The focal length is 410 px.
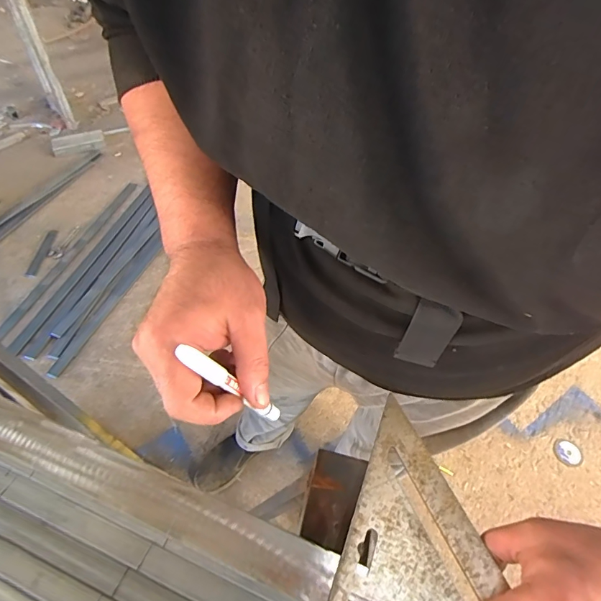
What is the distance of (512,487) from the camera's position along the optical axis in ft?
3.734

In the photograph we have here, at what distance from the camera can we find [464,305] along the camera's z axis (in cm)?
26.7

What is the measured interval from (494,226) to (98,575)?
1.167 ft

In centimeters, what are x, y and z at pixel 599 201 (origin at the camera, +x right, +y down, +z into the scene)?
(13.1, -4.3, 18.1)

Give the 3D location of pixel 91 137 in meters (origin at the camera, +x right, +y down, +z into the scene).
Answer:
(-1.037, -0.809, 2.038)

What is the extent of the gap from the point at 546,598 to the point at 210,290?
11.10 inches

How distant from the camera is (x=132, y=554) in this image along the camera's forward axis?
309 mm

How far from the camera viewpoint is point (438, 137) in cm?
20.2

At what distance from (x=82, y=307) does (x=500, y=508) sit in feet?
4.762

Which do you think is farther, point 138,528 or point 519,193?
point 138,528

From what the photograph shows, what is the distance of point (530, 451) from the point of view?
3.934ft

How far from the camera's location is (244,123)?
23.1 centimetres

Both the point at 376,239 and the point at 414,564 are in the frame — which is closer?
the point at 376,239

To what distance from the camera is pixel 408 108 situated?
0.201m

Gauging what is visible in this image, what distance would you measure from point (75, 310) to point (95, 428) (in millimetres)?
722

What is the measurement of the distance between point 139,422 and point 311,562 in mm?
1062

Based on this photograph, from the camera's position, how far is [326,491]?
36.0cm

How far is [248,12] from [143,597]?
37.3cm

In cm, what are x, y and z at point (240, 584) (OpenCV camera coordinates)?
(-4.4, 21.0, 30.4)

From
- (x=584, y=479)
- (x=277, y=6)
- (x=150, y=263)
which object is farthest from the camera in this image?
(x=150, y=263)

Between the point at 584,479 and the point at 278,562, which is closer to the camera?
the point at 278,562

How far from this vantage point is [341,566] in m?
0.301

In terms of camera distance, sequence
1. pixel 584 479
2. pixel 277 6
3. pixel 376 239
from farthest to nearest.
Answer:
1. pixel 584 479
2. pixel 376 239
3. pixel 277 6
